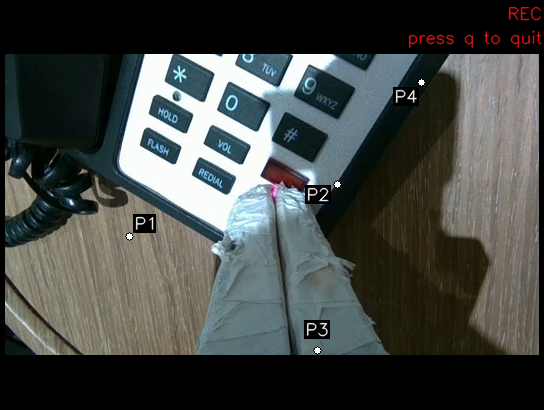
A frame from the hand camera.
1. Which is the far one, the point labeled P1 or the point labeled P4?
point labeled P1
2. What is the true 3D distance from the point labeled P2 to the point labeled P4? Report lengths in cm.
3.5
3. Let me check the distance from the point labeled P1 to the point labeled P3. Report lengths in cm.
13.9
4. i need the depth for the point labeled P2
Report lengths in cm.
11.8
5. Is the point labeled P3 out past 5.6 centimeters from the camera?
Yes.
